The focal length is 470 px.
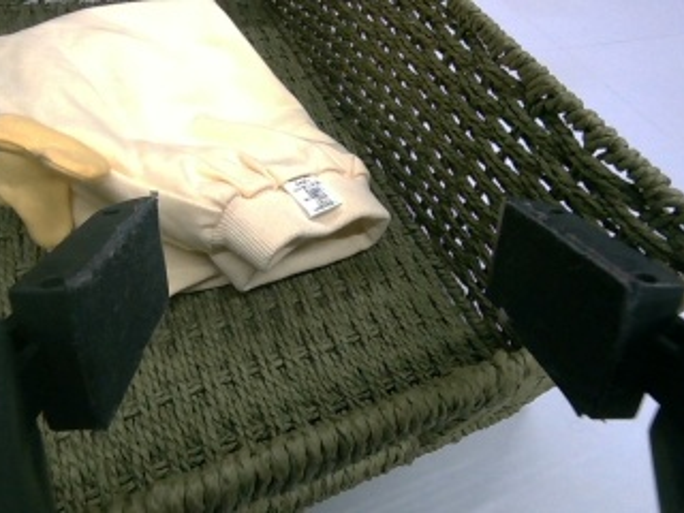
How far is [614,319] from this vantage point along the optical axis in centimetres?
7.8

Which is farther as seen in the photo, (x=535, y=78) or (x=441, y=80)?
(x=441, y=80)

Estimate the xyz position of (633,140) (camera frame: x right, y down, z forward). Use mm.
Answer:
(236, -95, 393)

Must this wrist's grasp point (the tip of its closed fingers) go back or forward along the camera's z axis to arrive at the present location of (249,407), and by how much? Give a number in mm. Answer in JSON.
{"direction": "forward", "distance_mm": 85}

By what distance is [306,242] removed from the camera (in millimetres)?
218

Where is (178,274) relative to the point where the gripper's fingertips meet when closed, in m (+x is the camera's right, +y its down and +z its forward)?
(-0.067, 0.012, 0.089)

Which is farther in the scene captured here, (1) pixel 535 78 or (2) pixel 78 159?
(1) pixel 535 78

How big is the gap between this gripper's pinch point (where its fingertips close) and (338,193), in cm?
11.0

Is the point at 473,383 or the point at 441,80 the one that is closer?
the point at 473,383

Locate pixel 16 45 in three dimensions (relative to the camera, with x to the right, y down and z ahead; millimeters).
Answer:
(-151, -98, 203)

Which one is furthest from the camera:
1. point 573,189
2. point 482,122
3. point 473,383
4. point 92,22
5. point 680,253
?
point 92,22

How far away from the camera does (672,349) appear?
74mm

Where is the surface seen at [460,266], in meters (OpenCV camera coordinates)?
(0.061, 0.005, 0.247)

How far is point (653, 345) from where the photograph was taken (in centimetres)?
7.8

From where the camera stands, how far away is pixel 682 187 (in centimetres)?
36.8

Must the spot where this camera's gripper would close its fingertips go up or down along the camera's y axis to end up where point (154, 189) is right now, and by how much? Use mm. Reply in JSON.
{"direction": "up", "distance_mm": 21}

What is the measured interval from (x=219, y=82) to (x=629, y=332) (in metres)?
0.239

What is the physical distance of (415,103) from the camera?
244 millimetres

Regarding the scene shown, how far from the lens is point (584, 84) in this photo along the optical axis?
17.08 inches

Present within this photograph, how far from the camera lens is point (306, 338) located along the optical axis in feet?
0.711

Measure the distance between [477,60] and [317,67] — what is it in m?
0.164

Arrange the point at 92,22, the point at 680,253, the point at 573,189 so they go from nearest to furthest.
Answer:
the point at 680,253, the point at 573,189, the point at 92,22

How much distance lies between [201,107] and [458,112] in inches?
5.15

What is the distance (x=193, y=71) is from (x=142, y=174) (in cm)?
10.1

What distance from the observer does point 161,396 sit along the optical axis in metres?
0.186

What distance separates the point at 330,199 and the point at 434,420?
4.96 inches

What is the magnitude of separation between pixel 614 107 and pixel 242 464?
453 millimetres
